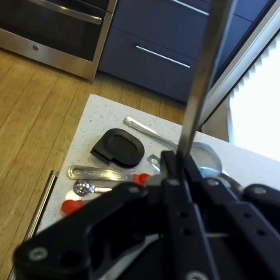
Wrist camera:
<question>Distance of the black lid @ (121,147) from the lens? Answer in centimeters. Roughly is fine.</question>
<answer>~40 cm</answer>
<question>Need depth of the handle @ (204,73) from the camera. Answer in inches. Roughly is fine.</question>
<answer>~5 in</answer>
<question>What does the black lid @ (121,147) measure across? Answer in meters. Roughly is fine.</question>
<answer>~0.06 m</answer>
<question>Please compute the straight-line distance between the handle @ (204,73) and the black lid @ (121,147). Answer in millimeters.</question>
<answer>~285 mm</answer>
